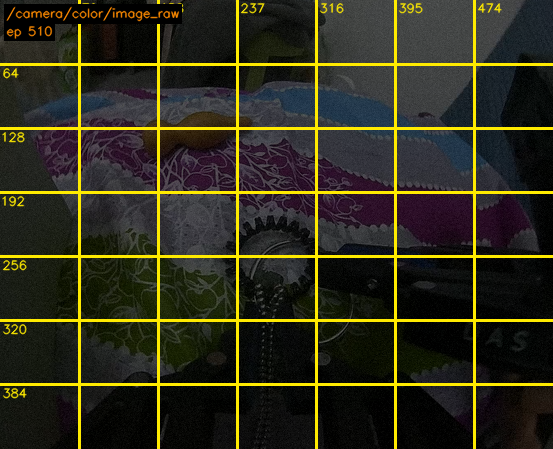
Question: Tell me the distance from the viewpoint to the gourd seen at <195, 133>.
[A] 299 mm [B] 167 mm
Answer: [B] 167 mm

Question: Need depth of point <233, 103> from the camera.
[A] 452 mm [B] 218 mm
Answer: [B] 218 mm

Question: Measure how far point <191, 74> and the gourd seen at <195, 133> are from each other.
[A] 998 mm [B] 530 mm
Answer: [B] 530 mm

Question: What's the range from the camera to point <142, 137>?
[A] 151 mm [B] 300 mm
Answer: [A] 151 mm

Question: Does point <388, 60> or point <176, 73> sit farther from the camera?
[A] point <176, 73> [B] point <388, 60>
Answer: [A] point <176, 73>

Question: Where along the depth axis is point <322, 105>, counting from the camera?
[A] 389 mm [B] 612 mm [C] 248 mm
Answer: [C] 248 mm

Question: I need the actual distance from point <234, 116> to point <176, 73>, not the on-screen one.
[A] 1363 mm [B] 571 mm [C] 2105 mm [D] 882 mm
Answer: [B] 571 mm

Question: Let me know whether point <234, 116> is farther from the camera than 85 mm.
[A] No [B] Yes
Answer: [B] Yes

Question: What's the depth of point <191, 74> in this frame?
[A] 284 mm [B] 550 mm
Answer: [B] 550 mm

